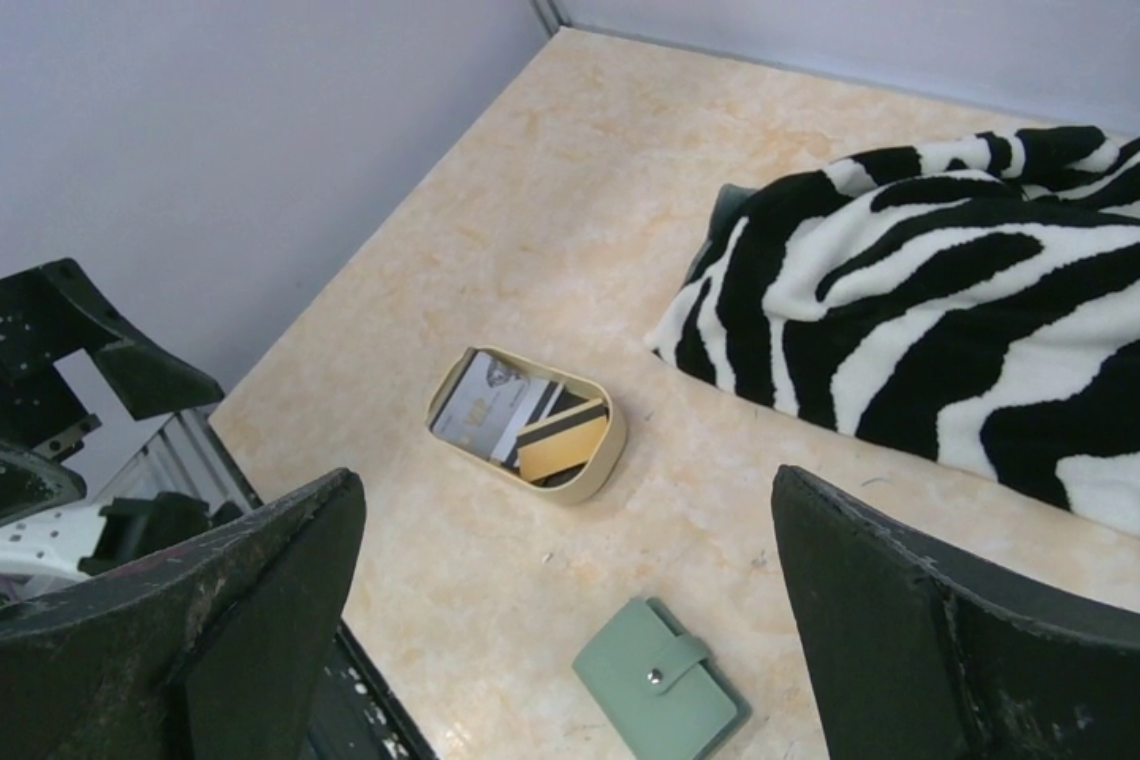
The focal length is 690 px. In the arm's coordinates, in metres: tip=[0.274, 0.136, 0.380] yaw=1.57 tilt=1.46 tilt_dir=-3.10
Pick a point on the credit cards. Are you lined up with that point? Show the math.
Credit cards: pixel (548, 436)
Going straight down, the gripper lands at: (799, 708)
Error right in the picture: about -0.173 m
Error up in the picture: about 0.224 m
Picture right, in the arm's axes = (cos(yaw), sin(yaw)) = (cos(1.57), sin(1.57)) = (0.001, 1.000)
Picture up, in the arm's axes = (-sin(yaw), cos(yaw)) = (-1.000, 0.001)
Move = error right * picture right + error up * picture up = -0.173 * (0.001, 1.000) + 0.224 * (-1.000, 0.001) = (-0.224, -0.173) m
Goal = tip + move = (0.274, 0.136) + (-0.224, -0.173) = (0.050, -0.037) m
Length of the move = sqrt((-0.224)^2 + (-0.173)^2) = 0.283 m
Lined up (within 0.02 m)? 0.283 >= 0.02, so no
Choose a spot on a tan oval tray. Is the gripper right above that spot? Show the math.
Tan oval tray: pixel (599, 471)
Going straight down, the gripper lands at: (799, 708)
Error right in the picture: about -0.125 m
Error up in the picture: about 0.180 m
Picture right, in the arm's axes = (cos(yaw), sin(yaw)) = (cos(1.57), sin(1.57)) = (0.001, 1.000)
Picture up, in the arm's axes = (-sin(yaw), cos(yaw)) = (-1.000, 0.001)
Move = error right * picture right + error up * picture up = -0.125 * (0.001, 1.000) + 0.180 * (-1.000, 0.001) = (-0.180, -0.125) m
Goal = tip + move = (0.274, 0.136) + (-0.180, -0.125) = (0.094, 0.011) m
Length of the move = sqrt((-0.180)^2 + (-0.125)^2) = 0.219 m
Lined up (within 0.02 m)? 0.219 >= 0.02, so no
